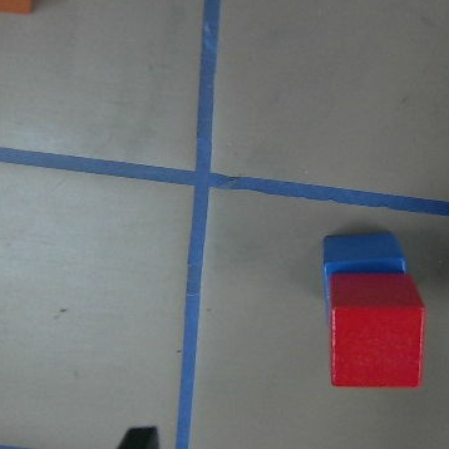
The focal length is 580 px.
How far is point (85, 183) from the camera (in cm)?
38.8
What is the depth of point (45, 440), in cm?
45.1
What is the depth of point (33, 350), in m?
0.428
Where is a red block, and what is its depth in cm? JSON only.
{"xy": [378, 317], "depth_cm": 30.4}
